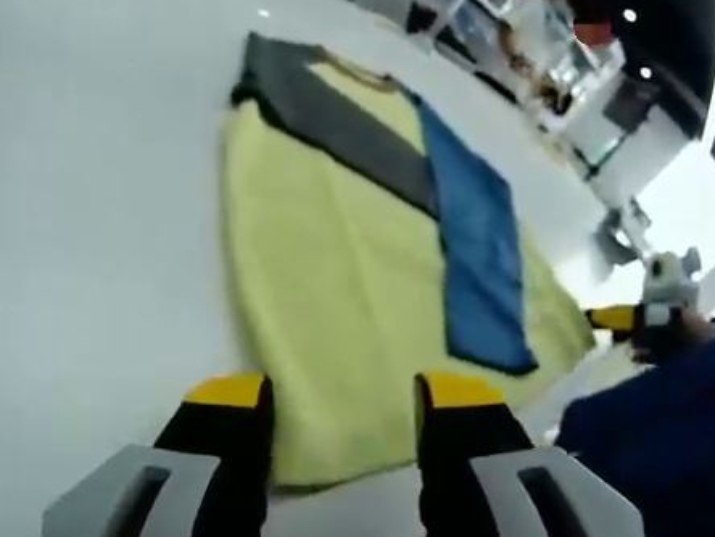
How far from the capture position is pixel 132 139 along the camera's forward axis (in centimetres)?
15.4

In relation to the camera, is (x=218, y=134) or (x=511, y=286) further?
(x=511, y=286)

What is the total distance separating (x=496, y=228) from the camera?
33.3cm

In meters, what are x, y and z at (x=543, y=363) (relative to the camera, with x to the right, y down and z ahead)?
(0.158, 0.086, 0.256)

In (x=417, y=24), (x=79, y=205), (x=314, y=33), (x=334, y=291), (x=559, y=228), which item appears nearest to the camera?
(x=79, y=205)

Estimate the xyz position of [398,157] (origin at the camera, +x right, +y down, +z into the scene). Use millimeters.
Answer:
(39, -104, 309)

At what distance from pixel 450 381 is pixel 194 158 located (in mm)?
173

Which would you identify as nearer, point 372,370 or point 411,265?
point 372,370

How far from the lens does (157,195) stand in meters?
0.148

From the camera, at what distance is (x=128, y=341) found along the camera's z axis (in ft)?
0.353

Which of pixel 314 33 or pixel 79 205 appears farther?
pixel 314 33

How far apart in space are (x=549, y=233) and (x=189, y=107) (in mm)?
522

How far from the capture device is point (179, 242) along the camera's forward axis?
0.469ft

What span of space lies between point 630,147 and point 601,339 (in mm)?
5558

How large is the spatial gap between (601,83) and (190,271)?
18.822ft

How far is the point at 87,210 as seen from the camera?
120 millimetres

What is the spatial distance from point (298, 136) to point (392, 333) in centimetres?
15.2

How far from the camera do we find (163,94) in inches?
7.34

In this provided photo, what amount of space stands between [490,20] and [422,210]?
3.675 m

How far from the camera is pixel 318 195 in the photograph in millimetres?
211

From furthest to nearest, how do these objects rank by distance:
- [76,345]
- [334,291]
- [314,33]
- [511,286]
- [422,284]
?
[314,33] > [511,286] > [422,284] > [334,291] > [76,345]

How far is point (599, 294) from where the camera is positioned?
0.497 meters

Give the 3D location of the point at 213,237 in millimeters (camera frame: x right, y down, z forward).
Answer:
(-70, -14, 155)
